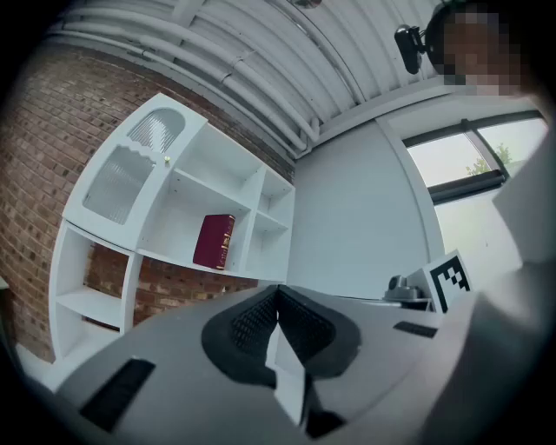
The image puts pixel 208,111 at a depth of 85 cm.
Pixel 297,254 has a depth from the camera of 115 cm.
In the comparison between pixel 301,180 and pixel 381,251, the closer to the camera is pixel 381,251.
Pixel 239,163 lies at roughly 76 cm from the camera.
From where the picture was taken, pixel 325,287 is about 87 cm away.
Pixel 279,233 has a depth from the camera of 86 cm.
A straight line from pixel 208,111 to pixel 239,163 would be 69 cm long.
